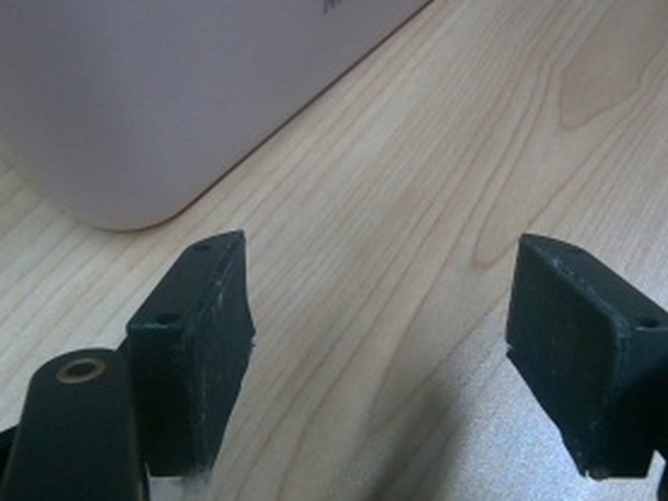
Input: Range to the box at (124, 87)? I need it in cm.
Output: 10.0 centimetres
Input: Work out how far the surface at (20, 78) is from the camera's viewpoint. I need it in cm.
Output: 8.7 centimetres
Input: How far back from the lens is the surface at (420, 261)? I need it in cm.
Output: 13.9 centimetres
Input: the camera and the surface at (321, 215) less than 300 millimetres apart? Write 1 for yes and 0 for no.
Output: 1
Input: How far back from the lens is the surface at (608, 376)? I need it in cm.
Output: 7.1 centimetres
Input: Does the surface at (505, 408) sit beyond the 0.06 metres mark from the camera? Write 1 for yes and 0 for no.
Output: 1
